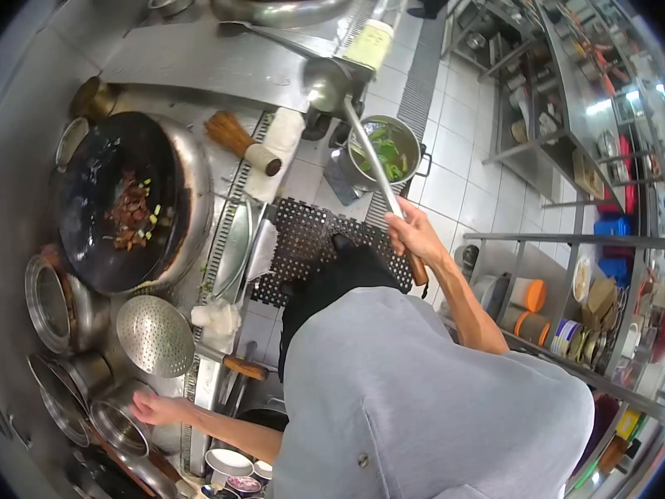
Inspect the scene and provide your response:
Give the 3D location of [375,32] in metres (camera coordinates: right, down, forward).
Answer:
(0.141, -0.698, 0.588)

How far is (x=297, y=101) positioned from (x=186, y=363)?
77.4 centimetres

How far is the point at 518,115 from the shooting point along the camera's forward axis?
1192 mm

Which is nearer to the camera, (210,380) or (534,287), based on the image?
(210,380)

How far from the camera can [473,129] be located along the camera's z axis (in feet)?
4.731

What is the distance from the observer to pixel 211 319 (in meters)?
0.531

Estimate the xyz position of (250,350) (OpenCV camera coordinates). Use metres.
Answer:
(-0.446, 0.549, 1.268)

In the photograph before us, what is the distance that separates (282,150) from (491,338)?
60.3cm

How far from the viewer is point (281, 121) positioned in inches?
22.37

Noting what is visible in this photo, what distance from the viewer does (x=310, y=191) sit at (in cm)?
134.9

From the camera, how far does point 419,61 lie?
54.37 inches

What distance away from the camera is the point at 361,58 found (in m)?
0.593

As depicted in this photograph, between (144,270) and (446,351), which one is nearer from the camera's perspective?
(446,351)

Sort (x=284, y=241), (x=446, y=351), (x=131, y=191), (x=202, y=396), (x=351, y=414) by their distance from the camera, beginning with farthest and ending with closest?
(x=284, y=241) > (x=202, y=396) > (x=131, y=191) > (x=446, y=351) > (x=351, y=414)

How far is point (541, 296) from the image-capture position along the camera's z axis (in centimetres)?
81.5

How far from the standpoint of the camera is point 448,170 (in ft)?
4.770

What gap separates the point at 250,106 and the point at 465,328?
0.767m

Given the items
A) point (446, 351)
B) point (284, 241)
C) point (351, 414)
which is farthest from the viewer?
point (284, 241)

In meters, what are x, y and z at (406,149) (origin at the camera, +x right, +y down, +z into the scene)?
(0.273, -0.369, 0.865)

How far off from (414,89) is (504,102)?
2.281 ft

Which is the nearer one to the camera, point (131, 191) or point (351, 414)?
point (351, 414)

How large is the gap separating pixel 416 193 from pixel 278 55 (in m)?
1.109

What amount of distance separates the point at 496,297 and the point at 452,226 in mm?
512
